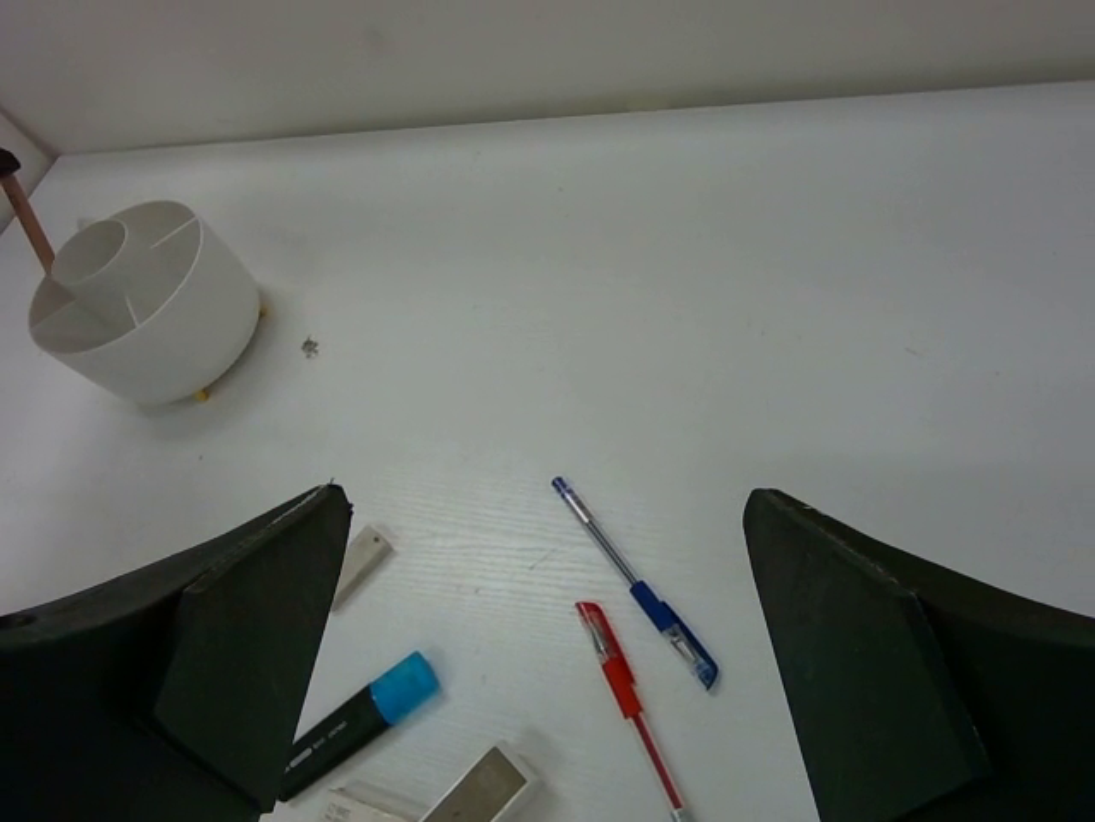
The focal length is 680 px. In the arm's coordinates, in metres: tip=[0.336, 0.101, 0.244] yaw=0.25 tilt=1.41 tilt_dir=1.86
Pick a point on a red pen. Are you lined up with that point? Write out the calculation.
Red pen: at (613, 663)
Where the gripper would land if lowered vertically: (660, 685)
Error right in the picture ≈ -0.023 m
Error up in the picture ≈ 0.011 m
Picture right, in the arm's axes = (cos(yaw), sin(yaw)) = (cos(0.25), sin(0.25)) = (0.969, 0.247)
Picture up, in the arm's axes = (-sin(yaw), cos(yaw)) = (-0.247, 0.969)
Move = error right × picture right + error up × picture up = -0.023 × (0.969, 0.247) + 0.011 × (-0.247, 0.969) = (-0.025, 0.005) m
Goal = tip + move = (0.336, 0.101) + (-0.025, 0.005) = (0.311, 0.106) m
Distance to move = √((-0.025)² + 0.005²) = 0.025 m
Lined up (within 0.02 m)? 0.025 ≥ 0.02, so no
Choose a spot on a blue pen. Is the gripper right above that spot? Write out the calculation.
Blue pen: at (671, 625)
Where the gripper would land if lowered vertically: (660, 685)
Error right in the picture ≈ 0.008 m
Error up in the picture ≈ 0.029 m
Picture right, in the arm's axes = (cos(yaw), sin(yaw)) = (cos(0.25), sin(0.25)) = (0.969, 0.247)
Picture up, in the arm's axes = (-sin(yaw), cos(yaw)) = (-0.247, 0.969)
Move = error right × picture right + error up × picture up = 0.008 × (0.969, 0.247) + 0.029 × (-0.247, 0.969) = (0.001, 0.030) m
Goal = tip + move = (0.336, 0.101) + (0.001, 0.030) = (0.337, 0.131) m
Distance to move = √(0.001² + 0.030²) = 0.030 m
Lined up (within 0.02 m)? 0.030 ≥ 0.02, so no
